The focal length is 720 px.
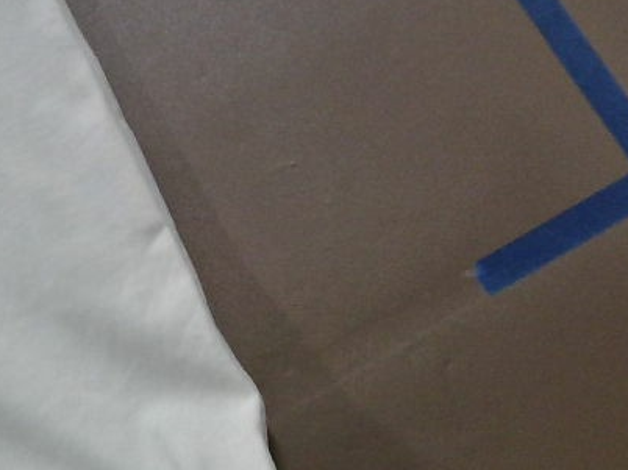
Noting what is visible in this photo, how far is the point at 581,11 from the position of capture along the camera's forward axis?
0.223 meters

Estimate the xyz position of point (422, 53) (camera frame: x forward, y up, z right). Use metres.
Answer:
(0.219, 0.054, 0.032)

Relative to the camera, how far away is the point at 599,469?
197mm

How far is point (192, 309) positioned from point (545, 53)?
0.127m

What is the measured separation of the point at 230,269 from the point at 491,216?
7.5cm

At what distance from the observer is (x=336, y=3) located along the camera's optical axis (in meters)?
0.222

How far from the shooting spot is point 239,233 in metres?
0.207

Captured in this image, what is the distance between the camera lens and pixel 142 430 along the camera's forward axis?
0.617 ft

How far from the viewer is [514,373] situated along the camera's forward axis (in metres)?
0.201

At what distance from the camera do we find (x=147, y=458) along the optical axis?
18.6cm

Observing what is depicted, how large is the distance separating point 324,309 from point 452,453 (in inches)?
2.02

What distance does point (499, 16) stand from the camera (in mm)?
222

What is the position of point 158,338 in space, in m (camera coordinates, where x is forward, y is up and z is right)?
(0.195, -0.028, -0.043)

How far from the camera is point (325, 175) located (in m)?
0.211

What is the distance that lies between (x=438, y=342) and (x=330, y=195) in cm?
5.1

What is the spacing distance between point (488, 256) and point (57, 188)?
125mm

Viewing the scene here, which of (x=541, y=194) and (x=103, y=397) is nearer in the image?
(x=103, y=397)

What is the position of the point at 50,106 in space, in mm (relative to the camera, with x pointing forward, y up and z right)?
(211, 38, -79)

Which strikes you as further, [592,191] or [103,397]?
[592,191]

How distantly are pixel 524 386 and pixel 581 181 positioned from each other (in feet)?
0.197
